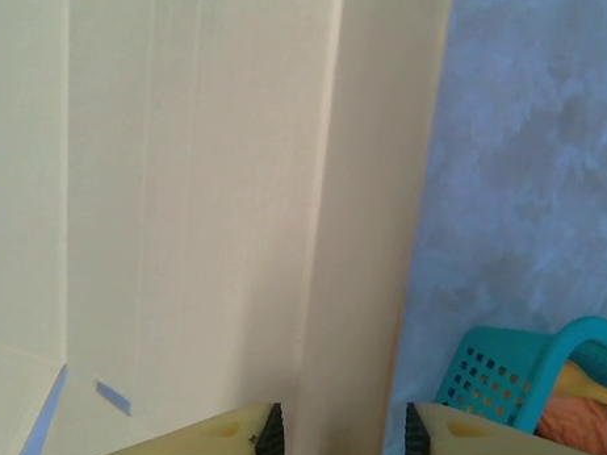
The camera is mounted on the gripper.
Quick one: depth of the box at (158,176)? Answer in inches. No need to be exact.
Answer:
6 in
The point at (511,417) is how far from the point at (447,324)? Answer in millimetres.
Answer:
89 mm
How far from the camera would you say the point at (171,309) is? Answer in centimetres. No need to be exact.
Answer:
15 cm
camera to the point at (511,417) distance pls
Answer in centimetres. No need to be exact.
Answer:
29 cm
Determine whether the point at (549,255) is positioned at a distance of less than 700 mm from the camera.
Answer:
Yes
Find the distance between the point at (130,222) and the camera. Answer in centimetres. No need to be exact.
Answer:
16 cm
